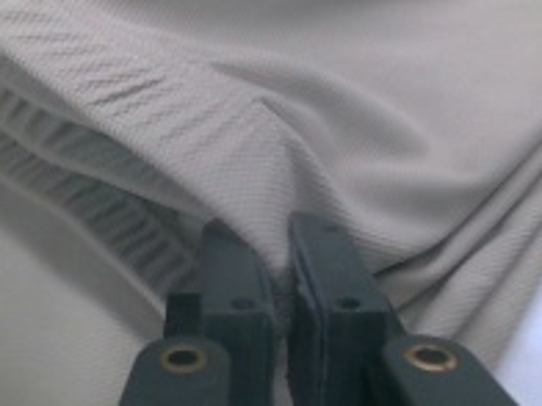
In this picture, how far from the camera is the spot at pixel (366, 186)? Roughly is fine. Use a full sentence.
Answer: Relative to the camera, the spot at pixel (366, 186) sits at a depth of 5 inches.
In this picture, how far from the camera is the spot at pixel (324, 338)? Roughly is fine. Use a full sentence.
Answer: Relative to the camera, the spot at pixel (324, 338) sits at a depth of 3 inches.
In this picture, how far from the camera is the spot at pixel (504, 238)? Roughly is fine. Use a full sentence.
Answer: Relative to the camera, the spot at pixel (504, 238) sits at a depth of 5 inches.
